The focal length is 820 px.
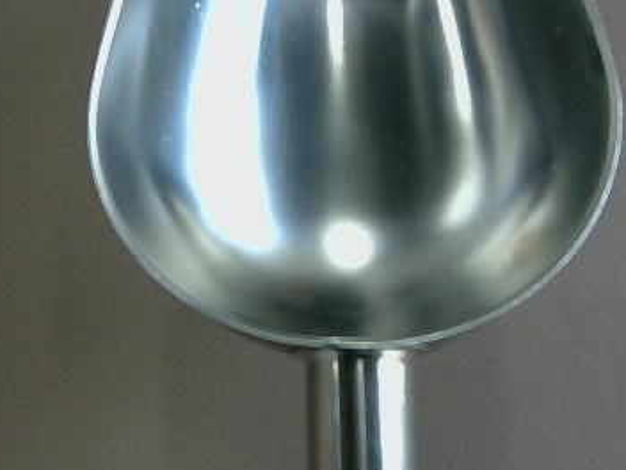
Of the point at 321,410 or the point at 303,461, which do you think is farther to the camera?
the point at 303,461

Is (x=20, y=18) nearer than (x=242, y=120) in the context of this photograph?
No

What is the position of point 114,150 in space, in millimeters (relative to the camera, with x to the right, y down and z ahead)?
(-33, -14, 135)

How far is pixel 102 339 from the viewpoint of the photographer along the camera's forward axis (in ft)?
0.795

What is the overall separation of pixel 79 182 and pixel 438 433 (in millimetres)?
129

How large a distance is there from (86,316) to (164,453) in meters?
0.046

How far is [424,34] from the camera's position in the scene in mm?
158

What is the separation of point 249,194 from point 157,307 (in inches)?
4.29

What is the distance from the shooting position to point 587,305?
24.1 centimetres

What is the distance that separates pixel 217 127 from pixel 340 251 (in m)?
0.031

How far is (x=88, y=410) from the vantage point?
9.46 inches

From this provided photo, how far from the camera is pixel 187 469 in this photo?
0.781ft

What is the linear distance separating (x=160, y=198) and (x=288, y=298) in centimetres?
2.7

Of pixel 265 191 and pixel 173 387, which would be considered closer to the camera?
pixel 265 191

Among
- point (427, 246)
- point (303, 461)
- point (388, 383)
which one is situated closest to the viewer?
point (388, 383)

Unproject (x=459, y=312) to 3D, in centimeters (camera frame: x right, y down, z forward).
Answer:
(2.3, 1.2, 13.2)

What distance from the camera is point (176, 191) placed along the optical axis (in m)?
0.139

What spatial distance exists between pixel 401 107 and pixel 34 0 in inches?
6.05

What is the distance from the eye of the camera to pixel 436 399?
0.785 ft

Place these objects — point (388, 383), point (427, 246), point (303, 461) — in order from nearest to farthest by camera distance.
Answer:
point (388, 383) < point (427, 246) < point (303, 461)

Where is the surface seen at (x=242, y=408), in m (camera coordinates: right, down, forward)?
(-0.020, 0.050, 0.240)

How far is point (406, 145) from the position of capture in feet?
0.491

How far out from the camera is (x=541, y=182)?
0.147 metres
